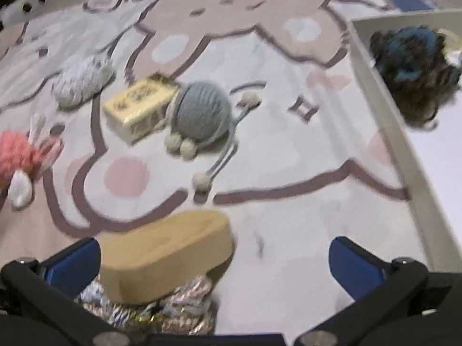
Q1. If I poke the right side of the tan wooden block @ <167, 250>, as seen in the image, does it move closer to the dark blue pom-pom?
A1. no

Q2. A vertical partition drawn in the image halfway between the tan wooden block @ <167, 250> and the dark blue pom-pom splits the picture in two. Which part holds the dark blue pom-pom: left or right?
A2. right

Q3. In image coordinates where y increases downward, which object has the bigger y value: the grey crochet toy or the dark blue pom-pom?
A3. the grey crochet toy

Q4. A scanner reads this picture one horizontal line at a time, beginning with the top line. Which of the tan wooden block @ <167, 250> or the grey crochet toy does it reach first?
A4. the grey crochet toy

